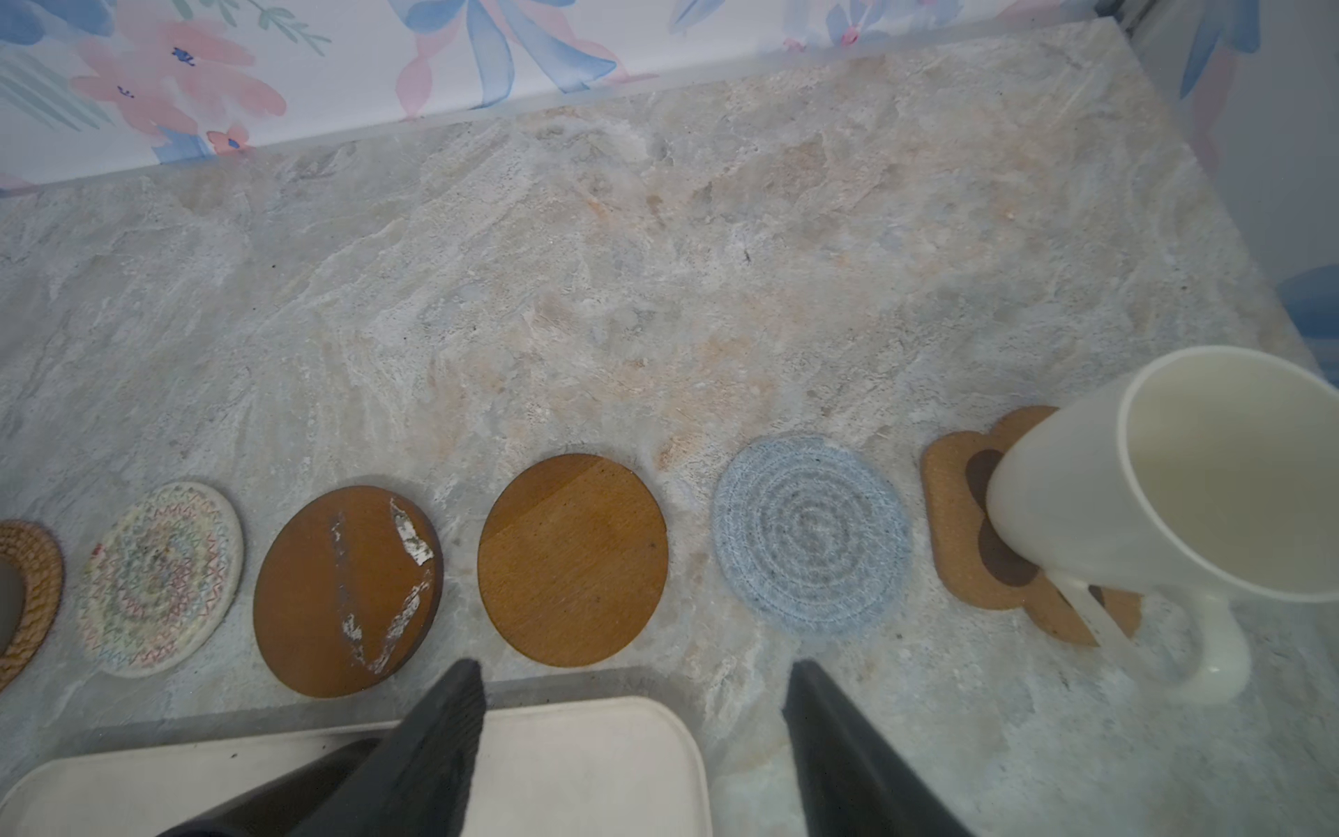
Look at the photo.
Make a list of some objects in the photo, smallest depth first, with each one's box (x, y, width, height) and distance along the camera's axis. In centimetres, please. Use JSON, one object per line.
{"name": "white tray", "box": [0, 697, 711, 140], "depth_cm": 23.7}
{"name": "brown flower-shaped coaster", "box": [921, 406, 221, 240], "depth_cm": 24.9}
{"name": "gray woven round coaster", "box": [712, 436, 197, 199], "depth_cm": 26.0}
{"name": "round wooden coaster", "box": [478, 454, 190, 213], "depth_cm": 26.3}
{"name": "round wooden coaster", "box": [254, 485, 189, 213], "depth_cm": 27.0}
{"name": "multicolored speckled round coaster", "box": [78, 482, 165, 195], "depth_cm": 28.6}

